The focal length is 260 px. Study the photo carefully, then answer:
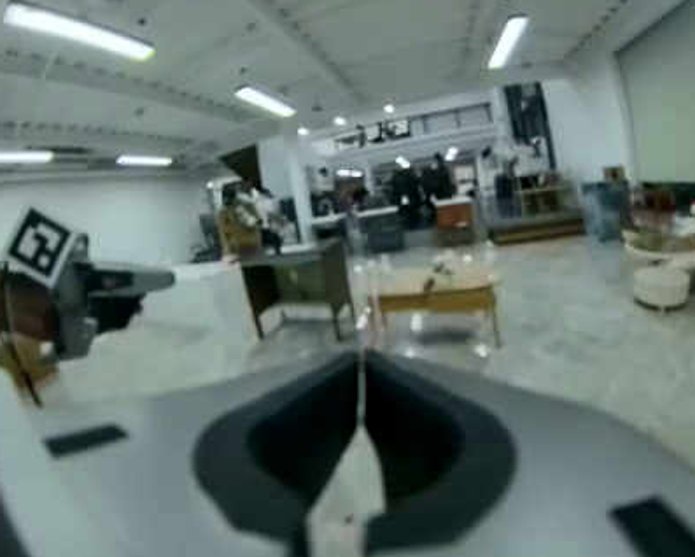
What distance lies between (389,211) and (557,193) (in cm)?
362.5

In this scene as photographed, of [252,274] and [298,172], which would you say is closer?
[252,274]

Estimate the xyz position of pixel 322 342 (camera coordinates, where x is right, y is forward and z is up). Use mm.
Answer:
(-198, 2153, -520)

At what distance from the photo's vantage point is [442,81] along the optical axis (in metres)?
3.458

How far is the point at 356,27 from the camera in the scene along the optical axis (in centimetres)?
194.2

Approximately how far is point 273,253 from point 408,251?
9.636 ft

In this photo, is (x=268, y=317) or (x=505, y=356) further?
(x=268, y=317)

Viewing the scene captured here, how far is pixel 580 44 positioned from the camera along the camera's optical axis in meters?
2.032

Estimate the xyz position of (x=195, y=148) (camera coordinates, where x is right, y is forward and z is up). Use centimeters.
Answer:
(-349.4, 498.9, 279.0)

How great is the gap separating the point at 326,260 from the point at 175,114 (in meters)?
3.695

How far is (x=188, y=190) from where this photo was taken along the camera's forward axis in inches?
231.20

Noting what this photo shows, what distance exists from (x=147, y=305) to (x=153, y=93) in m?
2.659

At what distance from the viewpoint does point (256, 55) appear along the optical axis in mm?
2194

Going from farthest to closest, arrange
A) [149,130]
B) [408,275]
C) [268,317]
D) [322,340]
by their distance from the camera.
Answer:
1. [149,130]
2. [268,317]
3. [322,340]
4. [408,275]

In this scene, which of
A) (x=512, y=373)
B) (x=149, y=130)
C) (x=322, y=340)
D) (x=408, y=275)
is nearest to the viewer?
(x=512, y=373)

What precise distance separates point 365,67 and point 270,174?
3.147m

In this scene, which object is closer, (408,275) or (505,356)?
(505,356)

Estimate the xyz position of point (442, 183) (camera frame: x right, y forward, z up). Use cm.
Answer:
(185.0, 467.4, 181.9)

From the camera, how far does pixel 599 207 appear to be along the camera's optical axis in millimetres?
2573

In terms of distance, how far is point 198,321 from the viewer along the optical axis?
9.112 feet

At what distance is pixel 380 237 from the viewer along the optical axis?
15.481 feet

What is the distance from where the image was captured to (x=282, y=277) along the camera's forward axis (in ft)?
8.255

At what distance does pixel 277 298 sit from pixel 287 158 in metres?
3.363
